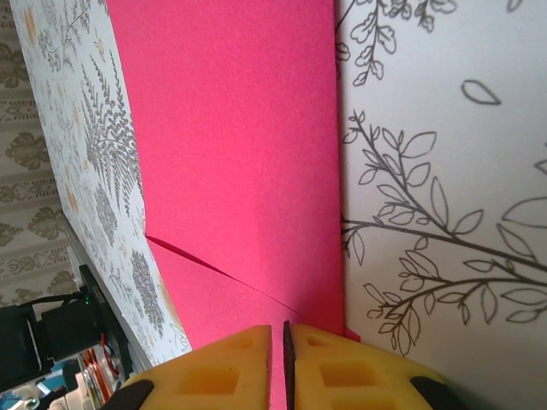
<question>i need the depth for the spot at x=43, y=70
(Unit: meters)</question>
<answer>0.381</answer>
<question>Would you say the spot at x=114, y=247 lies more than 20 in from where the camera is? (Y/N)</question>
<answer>N</answer>
